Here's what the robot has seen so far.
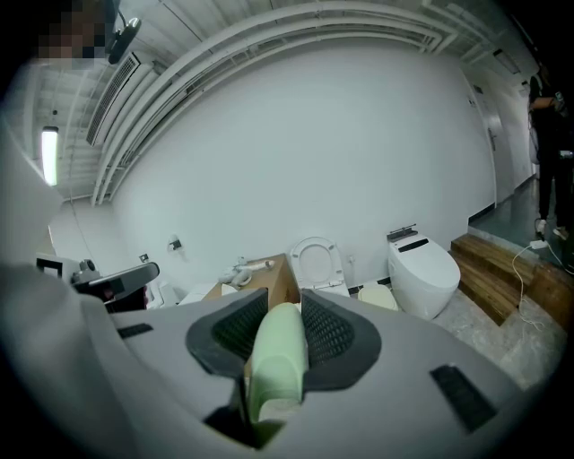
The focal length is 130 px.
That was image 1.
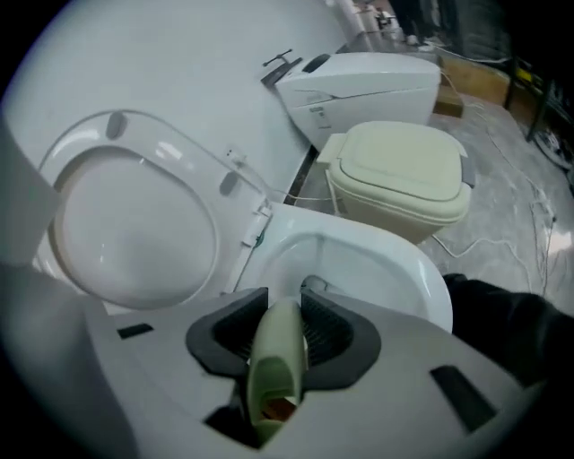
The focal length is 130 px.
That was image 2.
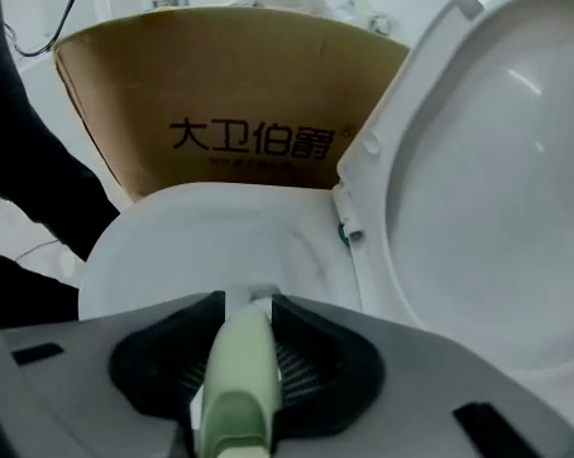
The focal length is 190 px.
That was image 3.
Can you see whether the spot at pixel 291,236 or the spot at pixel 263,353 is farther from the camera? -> the spot at pixel 291,236
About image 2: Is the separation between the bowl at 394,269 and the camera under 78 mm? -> no
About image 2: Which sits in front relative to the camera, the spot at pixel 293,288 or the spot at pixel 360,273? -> the spot at pixel 360,273
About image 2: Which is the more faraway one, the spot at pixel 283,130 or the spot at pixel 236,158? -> the spot at pixel 283,130
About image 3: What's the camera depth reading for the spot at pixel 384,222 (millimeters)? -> 216 mm
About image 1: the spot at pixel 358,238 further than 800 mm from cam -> yes
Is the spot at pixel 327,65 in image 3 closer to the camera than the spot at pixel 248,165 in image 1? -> yes
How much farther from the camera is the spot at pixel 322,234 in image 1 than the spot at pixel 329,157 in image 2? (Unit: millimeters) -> 881 mm
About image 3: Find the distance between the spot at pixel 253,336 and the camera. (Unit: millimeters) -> 90 mm
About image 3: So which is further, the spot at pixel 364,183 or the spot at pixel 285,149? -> the spot at pixel 285,149
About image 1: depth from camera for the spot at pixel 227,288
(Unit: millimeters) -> 868 mm
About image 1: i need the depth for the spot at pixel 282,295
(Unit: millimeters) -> 928 mm
